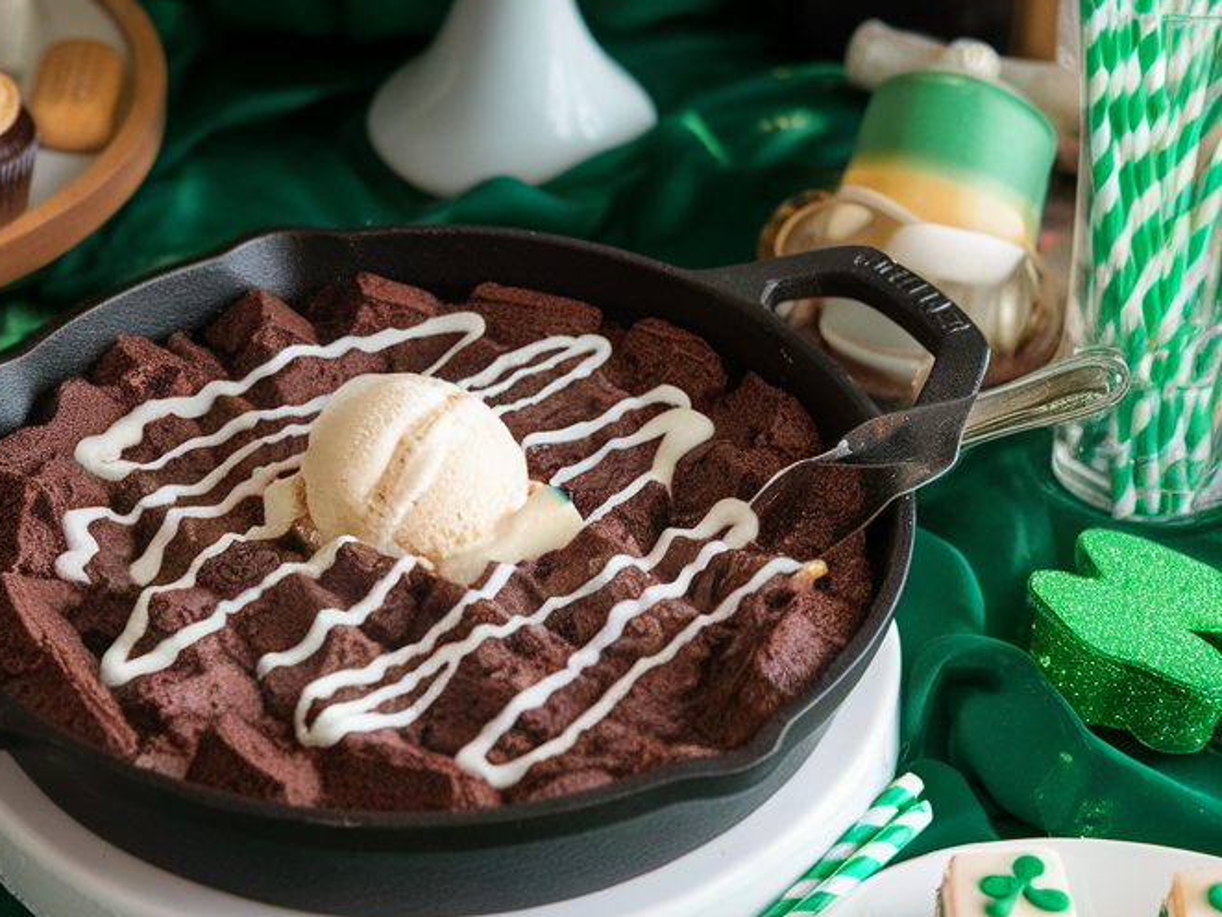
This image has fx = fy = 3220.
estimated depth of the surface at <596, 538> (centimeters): 87
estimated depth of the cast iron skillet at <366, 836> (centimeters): 75
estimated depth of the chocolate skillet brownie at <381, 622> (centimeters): 84
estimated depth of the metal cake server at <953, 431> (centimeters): 86
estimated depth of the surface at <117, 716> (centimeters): 79
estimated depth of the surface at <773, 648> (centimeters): 80
